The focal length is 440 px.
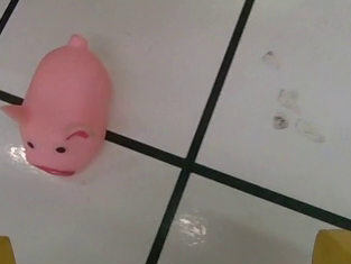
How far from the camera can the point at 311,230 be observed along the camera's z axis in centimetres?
15.8

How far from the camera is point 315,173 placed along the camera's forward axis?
0.162 metres

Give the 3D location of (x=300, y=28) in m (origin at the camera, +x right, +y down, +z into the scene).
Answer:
(0.050, -0.041, 0.177)

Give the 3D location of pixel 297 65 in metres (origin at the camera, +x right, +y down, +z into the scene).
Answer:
(0.047, -0.026, 0.173)

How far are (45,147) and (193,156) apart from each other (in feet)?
0.178

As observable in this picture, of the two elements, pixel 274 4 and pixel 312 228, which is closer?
pixel 312 228

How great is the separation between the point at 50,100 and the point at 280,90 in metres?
0.086

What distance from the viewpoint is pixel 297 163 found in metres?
0.164

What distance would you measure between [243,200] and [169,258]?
0.033 m

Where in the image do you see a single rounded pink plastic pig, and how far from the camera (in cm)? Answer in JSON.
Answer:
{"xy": [65, 110], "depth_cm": 15.1}

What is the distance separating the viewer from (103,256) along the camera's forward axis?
0.162m

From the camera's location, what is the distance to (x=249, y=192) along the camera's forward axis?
163mm

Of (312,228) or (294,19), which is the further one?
(294,19)

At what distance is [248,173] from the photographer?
0.540 feet

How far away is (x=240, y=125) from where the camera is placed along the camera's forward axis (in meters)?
0.169

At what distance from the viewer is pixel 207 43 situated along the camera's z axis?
0.179 meters

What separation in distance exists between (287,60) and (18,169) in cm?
11.4
